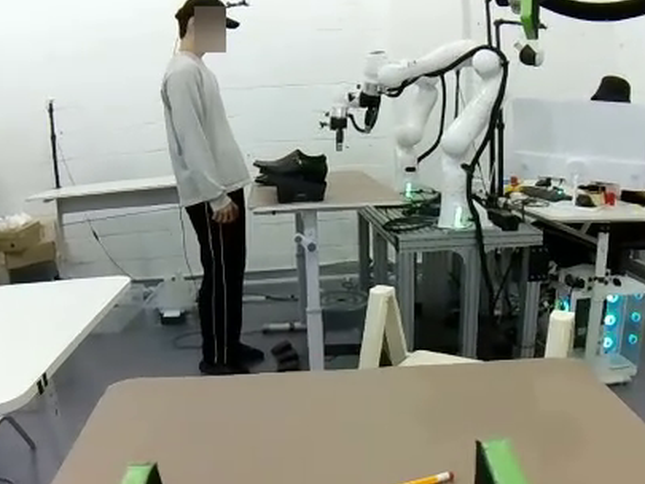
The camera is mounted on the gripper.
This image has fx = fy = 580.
The spot at (5, 175) is at a depth of 3.71 m.
The spot at (67, 64) is at a depth of 3.62 m.
The spot at (74, 39) is at a depth of 3.60 m.
The spot at (277, 180) is at a depth of 2.18 m.
The spot at (266, 144) is at a depth of 3.90 m.
The spot at (247, 93) is at a depth of 3.82 m.
